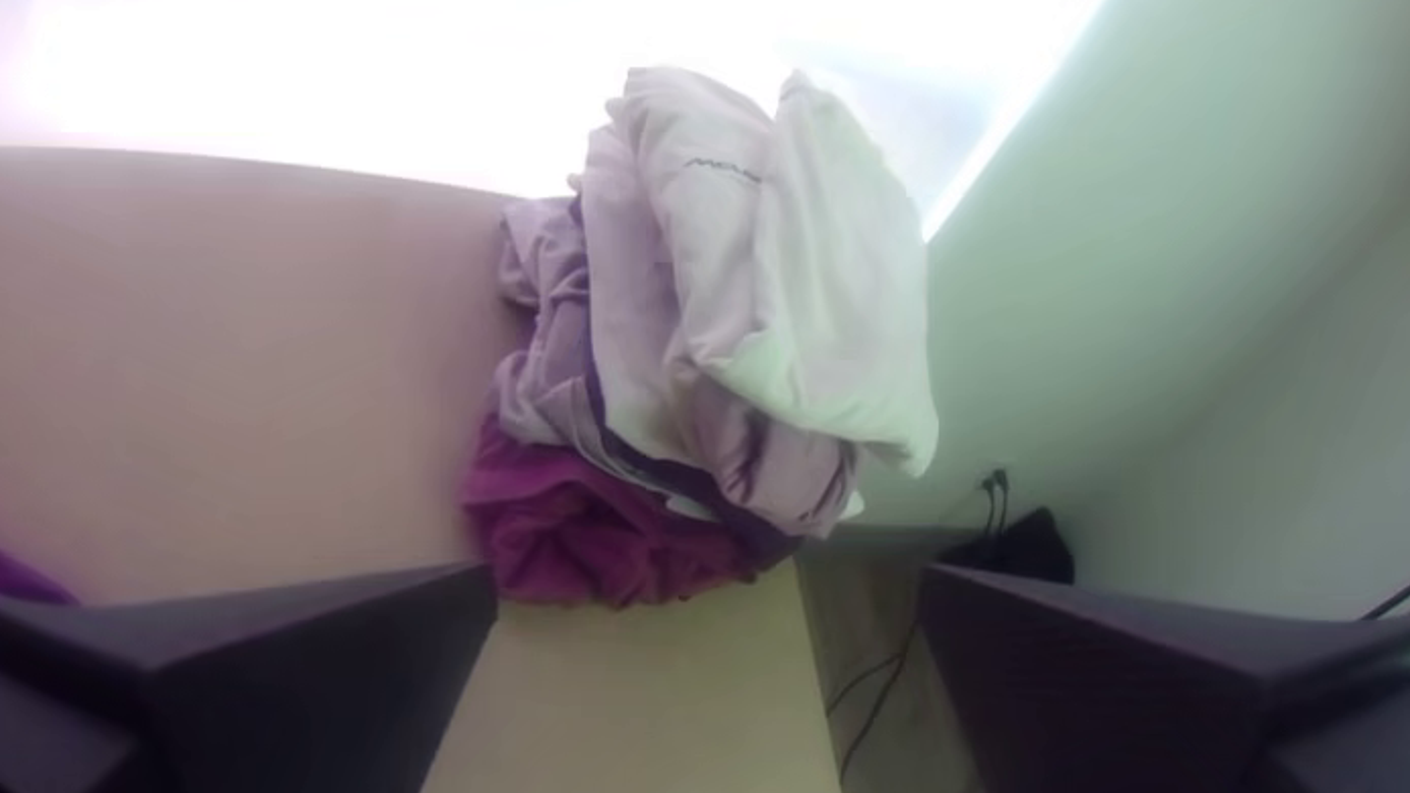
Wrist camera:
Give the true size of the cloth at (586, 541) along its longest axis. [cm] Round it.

My estimate is 15 cm.

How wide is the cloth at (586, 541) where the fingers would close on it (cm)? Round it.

Looks like 8 cm.

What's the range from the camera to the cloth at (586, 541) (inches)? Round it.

About 15 in from the camera.

